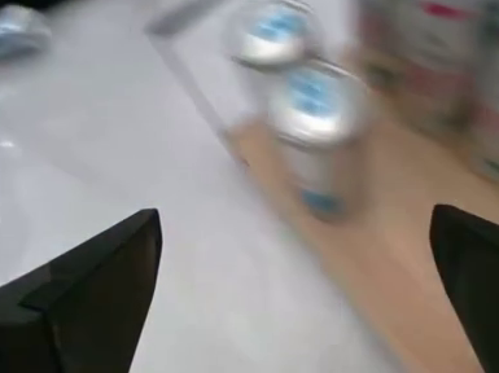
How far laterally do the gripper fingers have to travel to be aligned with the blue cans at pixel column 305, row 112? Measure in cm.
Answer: 1.5cm to the right
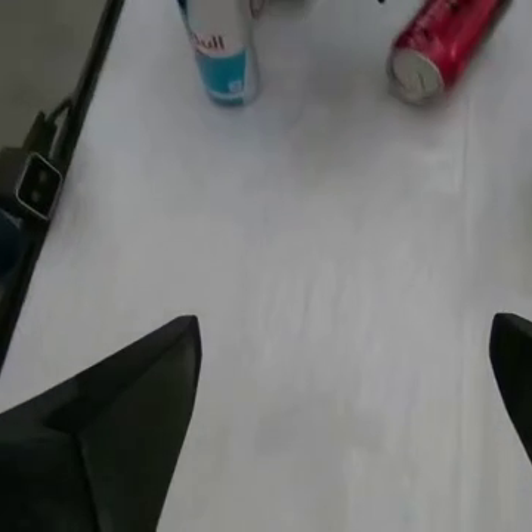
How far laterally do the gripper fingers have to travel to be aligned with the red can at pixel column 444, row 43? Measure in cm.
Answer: 10.4cm to the right
